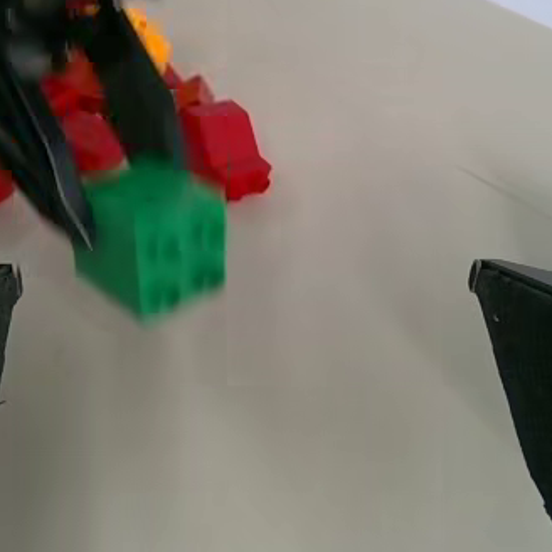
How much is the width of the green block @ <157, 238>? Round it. About 0.04 m across.
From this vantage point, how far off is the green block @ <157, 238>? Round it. It's 0.19 m away.
